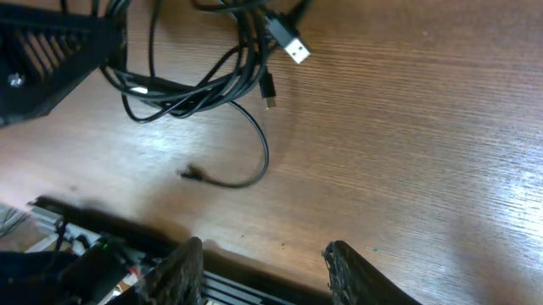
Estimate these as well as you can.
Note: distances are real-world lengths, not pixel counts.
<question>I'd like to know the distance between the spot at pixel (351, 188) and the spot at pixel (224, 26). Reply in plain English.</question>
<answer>As the crow flies, the spot at pixel (351, 188) to the spot at pixel (224, 26) is 16.3 centimeters.</answer>
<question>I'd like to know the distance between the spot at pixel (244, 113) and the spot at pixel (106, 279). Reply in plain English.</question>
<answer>As the crow flies, the spot at pixel (244, 113) to the spot at pixel (106, 279) is 28.9 centimeters.</answer>
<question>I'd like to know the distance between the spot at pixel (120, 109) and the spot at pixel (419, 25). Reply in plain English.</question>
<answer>As the crow flies, the spot at pixel (120, 109) to the spot at pixel (419, 25) is 28.3 centimeters.</answer>
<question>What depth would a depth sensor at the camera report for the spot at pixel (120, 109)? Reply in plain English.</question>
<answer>Measured from the camera, the spot at pixel (120, 109) is 29.4 centimeters away.</answer>
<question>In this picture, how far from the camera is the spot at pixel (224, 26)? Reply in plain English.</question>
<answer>Judging by eye, the spot at pixel (224, 26) is 20.8 centimeters from the camera.</answer>
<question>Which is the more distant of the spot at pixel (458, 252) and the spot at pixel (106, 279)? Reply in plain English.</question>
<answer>Between the spot at pixel (458, 252) and the spot at pixel (106, 279), the greater distance from the camera belongs to the spot at pixel (106, 279).</answer>
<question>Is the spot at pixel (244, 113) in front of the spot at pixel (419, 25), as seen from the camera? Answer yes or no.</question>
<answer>No</answer>
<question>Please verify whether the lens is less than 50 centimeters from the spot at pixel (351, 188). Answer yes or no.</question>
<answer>Yes</answer>
